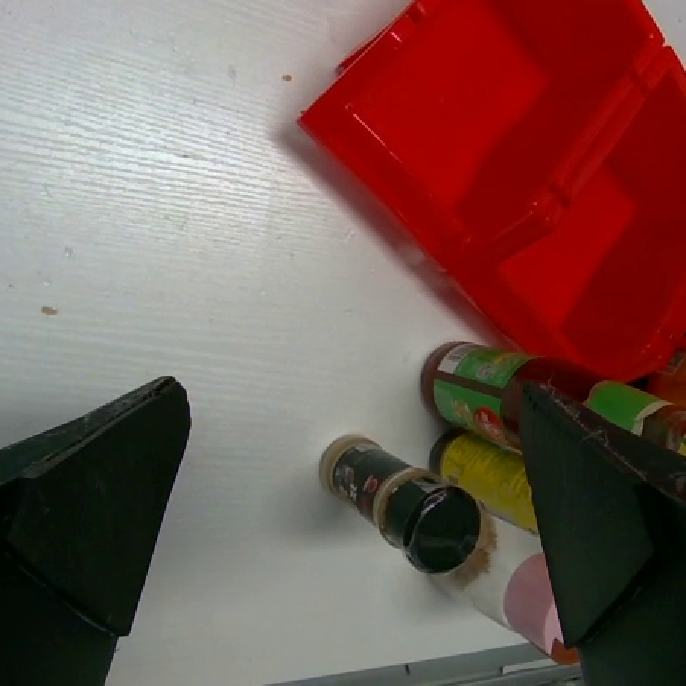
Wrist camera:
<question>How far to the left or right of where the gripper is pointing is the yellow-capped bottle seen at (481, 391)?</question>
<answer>6.6 cm to the right</answer>
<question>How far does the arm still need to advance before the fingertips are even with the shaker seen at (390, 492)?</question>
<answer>Roughly 4.0 cm</answer>
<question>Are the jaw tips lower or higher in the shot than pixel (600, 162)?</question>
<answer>Lower</answer>
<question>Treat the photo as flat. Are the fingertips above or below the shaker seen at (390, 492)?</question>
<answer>Above</answer>
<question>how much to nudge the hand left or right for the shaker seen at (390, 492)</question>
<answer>1.5 cm to the right</answer>
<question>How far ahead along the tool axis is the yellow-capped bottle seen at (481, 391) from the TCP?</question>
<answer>Roughly 10.0 cm</answer>
